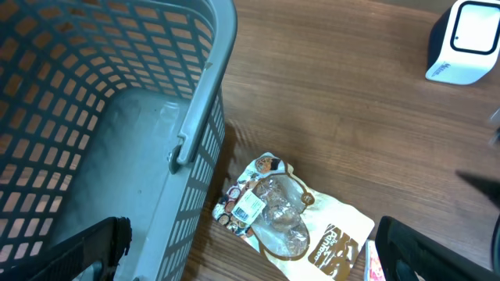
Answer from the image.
Horizontally in the image, is the basket at (x=113, y=65) on the left or the right of the snack pouch at (x=306, y=230)?
A. right B. left
B. left
If the robot picked up the label at (x=248, y=207), would it need to carry it left or right to reach the basket at (x=113, y=65)?
A. left B. right
A. left
Which vertical direction in the image leads the gripper toward the snack pouch at (x=306, y=230)?
A. down B. up
A. down
